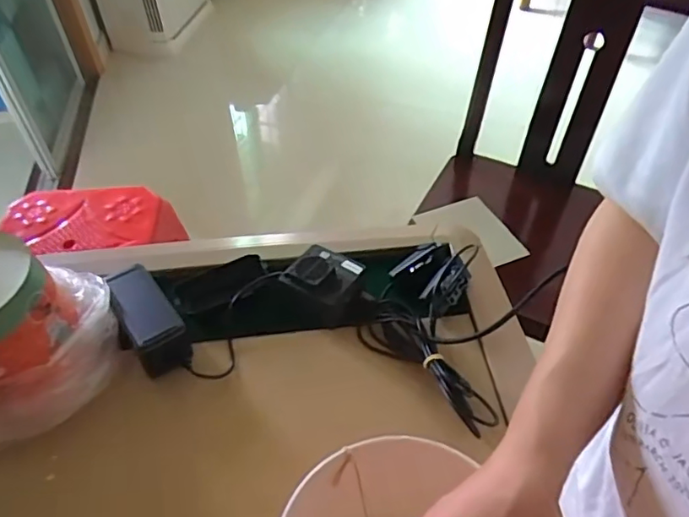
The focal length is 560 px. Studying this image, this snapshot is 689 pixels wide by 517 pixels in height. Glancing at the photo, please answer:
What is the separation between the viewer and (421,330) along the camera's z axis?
60.1 cm

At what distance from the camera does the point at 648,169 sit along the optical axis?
1.102 feet

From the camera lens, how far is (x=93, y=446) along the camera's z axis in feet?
1.780

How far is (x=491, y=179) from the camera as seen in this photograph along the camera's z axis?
1.364 m

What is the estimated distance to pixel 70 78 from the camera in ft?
8.158

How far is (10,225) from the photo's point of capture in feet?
3.349

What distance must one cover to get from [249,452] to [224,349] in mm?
123

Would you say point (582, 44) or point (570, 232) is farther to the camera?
point (570, 232)

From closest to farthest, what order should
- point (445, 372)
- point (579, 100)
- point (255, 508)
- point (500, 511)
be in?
point (500, 511), point (255, 508), point (445, 372), point (579, 100)

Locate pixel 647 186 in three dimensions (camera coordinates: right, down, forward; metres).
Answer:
(0.181, -0.043, 0.339)

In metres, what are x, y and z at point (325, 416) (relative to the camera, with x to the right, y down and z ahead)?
(-0.020, 0.161, 0.572)

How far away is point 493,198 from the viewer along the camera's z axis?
54.58 inches

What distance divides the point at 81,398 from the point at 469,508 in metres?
0.407

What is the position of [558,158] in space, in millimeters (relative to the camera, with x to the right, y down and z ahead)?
(469, -220, 1239)

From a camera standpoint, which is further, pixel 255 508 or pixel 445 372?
pixel 445 372

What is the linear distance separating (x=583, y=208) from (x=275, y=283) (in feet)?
2.818

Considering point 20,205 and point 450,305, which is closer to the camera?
point 450,305

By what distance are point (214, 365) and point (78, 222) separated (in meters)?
0.564

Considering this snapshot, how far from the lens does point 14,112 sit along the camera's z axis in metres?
2.231

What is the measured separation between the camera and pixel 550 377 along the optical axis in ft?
1.124

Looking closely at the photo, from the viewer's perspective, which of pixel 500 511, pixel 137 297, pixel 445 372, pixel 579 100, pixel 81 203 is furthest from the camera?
pixel 579 100

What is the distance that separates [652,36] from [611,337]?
216.1 cm

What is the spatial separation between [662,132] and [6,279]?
551mm
